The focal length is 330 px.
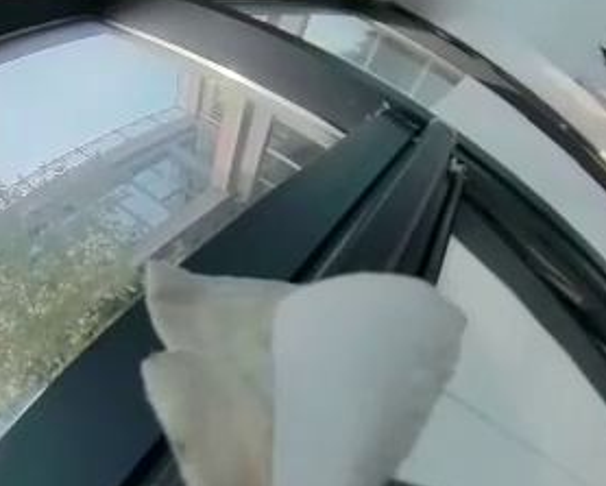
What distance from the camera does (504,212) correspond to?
0.476 meters

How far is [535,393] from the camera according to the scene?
0.365 metres

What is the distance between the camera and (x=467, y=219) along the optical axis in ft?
1.547

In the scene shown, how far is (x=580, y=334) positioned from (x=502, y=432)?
343 mm

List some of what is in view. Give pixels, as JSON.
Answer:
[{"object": "folded cloth", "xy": [306, 482]}, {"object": "dark frame bar", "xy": [188, 273]}]

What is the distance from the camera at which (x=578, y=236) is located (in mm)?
449

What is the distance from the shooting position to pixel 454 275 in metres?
0.396

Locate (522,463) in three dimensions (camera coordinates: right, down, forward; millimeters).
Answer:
(256, 236, 282)

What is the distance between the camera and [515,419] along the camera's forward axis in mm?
315

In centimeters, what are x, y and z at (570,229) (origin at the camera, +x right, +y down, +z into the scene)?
(41.9, -3.7, 44.9)

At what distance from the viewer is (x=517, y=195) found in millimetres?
458

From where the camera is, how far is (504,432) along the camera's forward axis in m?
0.293
